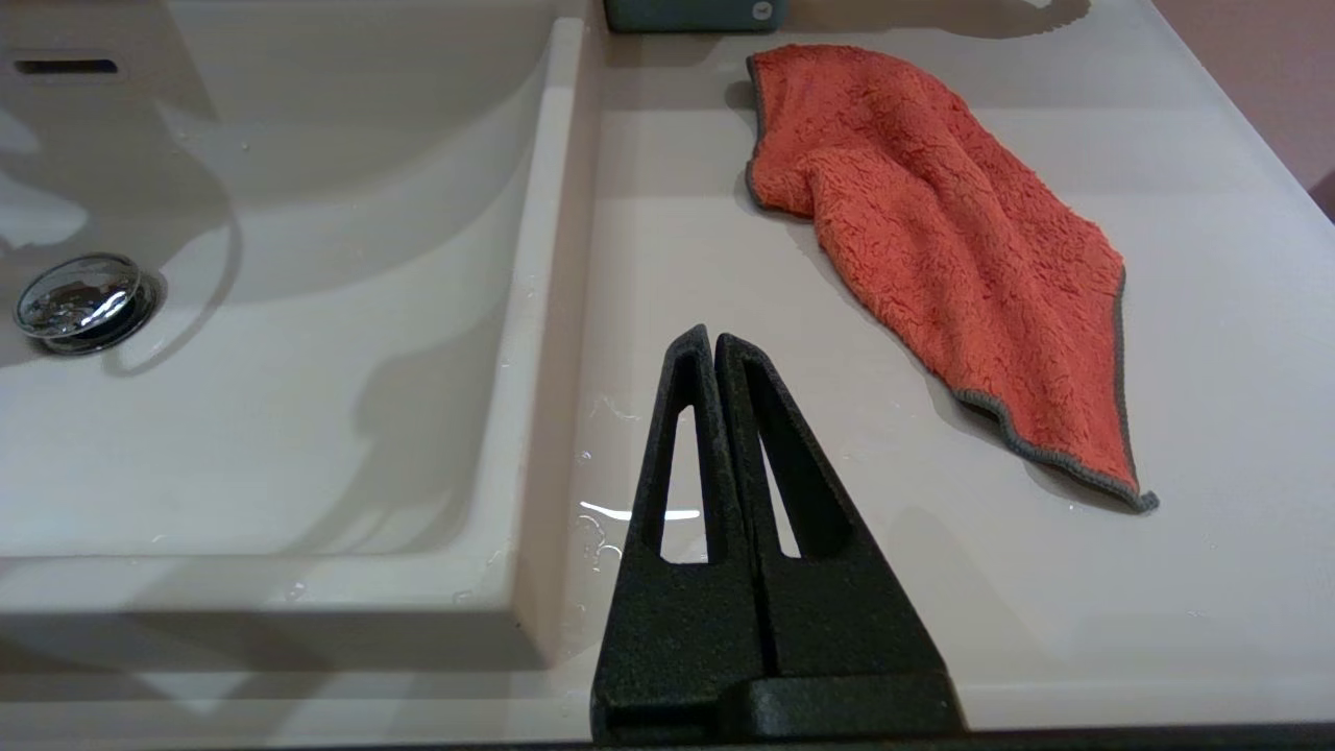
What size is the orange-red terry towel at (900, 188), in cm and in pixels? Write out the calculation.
Physical size ≈ 24.6 cm
Opposite edges: (761, 53), (1123, 406)
Apparent size = √((1123 - 761)² + (406 - 53)²) = 506 px
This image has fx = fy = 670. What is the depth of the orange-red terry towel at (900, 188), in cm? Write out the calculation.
Distance from the camera = focal length · physical size / apparent size = 670 · 24.6 / 506 = 32.6 cm
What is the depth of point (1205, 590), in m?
0.224
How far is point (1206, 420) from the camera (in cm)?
26.0
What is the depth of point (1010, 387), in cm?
26.4
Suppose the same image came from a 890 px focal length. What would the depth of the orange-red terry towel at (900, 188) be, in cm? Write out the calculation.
Distance from the camera = focal length · physical size / apparent size = 890 · 24.6 / 506 = 43.3 cm
